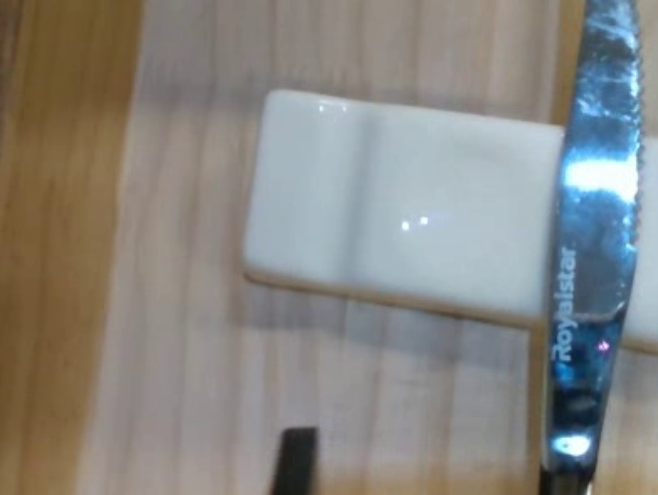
Prompt: Camera distance of the knife at <596, 199>?
[A] 141 millimetres
[B] 218 millimetres
[C] 337 millimetres
Response: B

Prompt: The spot at <512, 394>: more than 410 millimetres from the lens or not?
[A] Yes
[B] No
Response: B

Prompt: What's the distance from my viewpoint to the spot at <473, 154>?
[A] 357 millimetres
[B] 145 millimetres
[C] 227 millimetres
[D] 561 millimetres
Response: C

Prompt: What's the range from the camera to the spot at <123, 295>?
[A] 144 millimetres
[B] 258 millimetres
[C] 834 millimetres
[D] 464 millimetres
Response: B

Prompt: In this photo, does the spot at <394, 56> lie less than 400 millimetres from the point the shot was taken from?
[A] Yes
[B] No
Response: A

